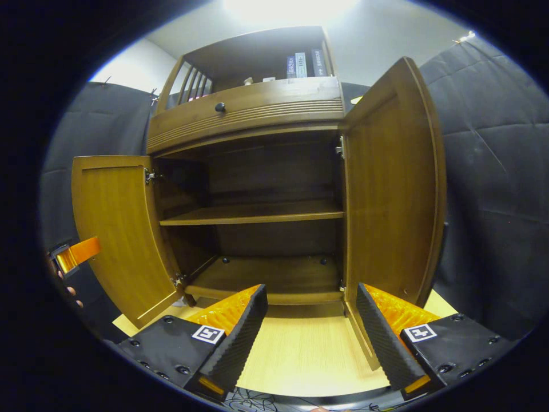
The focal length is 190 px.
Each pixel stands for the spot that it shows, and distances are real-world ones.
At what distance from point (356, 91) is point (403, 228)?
1416 millimetres

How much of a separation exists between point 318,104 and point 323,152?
14.75 inches

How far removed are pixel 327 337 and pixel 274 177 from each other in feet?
2.281

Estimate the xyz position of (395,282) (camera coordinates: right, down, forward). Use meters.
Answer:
(0.130, 0.098, 0.155)

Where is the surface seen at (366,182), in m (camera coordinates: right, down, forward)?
(0.135, -0.042, 0.247)

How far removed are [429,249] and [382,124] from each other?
155 millimetres

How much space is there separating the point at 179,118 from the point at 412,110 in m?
0.546

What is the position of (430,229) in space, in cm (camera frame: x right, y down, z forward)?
(11.5, 2.0, 10.0)

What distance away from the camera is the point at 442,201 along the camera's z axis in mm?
89

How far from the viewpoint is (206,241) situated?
78.8 cm

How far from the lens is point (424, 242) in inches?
4.21

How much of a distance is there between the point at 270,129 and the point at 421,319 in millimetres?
427

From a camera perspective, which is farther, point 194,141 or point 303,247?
point 303,247

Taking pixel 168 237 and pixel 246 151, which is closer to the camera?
pixel 168 237

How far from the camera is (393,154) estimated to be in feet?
0.497

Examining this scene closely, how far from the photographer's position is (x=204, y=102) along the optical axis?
1.329ft

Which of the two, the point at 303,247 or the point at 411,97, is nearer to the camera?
the point at 411,97

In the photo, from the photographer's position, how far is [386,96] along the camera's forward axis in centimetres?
13.0

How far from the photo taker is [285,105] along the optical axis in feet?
1.185

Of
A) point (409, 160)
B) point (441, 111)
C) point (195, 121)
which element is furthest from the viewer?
point (441, 111)

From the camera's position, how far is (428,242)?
10.1 cm

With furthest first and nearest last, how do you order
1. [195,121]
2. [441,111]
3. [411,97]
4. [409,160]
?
[441,111]
[195,121]
[409,160]
[411,97]

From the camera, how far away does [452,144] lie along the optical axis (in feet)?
1.685
